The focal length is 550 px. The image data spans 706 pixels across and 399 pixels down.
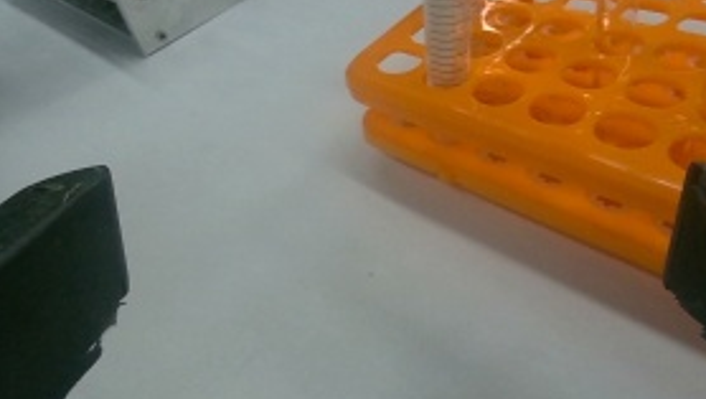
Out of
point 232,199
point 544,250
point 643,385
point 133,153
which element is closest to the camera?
point 643,385

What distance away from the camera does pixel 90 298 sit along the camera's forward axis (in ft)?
0.254

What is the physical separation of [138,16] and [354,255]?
0.774ft

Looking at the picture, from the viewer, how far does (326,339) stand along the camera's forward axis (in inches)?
7.64

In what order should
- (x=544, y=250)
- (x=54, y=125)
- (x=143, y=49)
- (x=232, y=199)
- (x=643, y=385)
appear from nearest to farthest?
(x=643, y=385) → (x=544, y=250) → (x=232, y=199) → (x=54, y=125) → (x=143, y=49)

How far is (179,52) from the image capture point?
14.27 inches

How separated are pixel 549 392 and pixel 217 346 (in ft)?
0.372

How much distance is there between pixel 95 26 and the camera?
1.355ft

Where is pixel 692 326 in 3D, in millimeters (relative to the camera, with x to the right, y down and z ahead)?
(106, 40, 172)

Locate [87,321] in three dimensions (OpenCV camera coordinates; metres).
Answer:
(-0.037, 0.017, 0.077)

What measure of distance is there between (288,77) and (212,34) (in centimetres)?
9.0

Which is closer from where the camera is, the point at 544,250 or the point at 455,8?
the point at 455,8

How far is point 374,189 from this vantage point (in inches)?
9.51

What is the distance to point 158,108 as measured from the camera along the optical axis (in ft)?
1.049

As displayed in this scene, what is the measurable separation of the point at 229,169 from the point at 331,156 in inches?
1.99

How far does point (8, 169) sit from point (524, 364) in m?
0.284

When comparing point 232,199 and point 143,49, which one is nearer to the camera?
point 232,199

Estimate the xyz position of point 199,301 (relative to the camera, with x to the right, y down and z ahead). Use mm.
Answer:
(-60, 40, 216)

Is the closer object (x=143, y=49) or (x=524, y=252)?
(x=524, y=252)

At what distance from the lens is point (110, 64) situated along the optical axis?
367 millimetres

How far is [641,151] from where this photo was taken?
0.161m

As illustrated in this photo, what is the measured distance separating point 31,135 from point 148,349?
0.188m

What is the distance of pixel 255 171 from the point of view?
0.868ft
